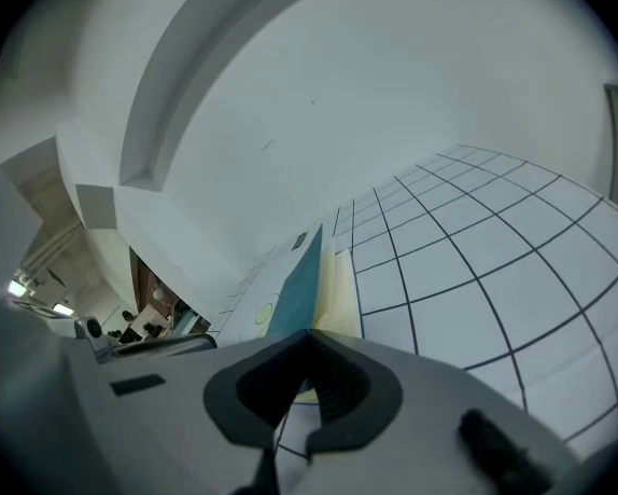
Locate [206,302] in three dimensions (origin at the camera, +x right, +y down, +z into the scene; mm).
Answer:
(-519, 277, 716)

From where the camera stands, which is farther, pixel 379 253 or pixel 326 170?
pixel 326 170

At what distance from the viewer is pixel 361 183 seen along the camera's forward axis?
0.45 meters

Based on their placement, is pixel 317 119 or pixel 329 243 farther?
pixel 317 119

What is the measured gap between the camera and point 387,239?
23.2 cm

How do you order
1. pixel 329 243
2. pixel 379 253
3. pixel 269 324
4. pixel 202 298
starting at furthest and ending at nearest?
1. pixel 202 298
2. pixel 329 243
3. pixel 269 324
4. pixel 379 253

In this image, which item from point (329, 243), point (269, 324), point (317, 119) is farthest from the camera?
point (317, 119)

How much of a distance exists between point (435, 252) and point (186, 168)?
80.6cm

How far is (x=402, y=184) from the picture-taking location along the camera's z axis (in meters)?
0.33

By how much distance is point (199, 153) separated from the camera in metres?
0.49

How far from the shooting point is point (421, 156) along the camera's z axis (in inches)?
14.09

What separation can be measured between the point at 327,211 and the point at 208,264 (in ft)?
2.02

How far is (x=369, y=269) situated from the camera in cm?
21.0

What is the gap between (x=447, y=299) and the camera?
0.11 m

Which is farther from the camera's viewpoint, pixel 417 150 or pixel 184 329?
pixel 184 329

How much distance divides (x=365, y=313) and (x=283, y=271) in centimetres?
26.4

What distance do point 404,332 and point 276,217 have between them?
1.742 ft

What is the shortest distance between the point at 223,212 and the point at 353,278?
0.61 meters

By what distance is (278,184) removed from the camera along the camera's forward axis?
50.4 centimetres

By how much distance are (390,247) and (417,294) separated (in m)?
0.09

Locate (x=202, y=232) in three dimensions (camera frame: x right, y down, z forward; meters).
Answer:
(-0.520, -0.075, 0.714)

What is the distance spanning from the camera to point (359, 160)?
16.10 inches

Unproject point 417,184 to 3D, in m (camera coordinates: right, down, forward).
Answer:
(0.224, -0.130, 0.291)
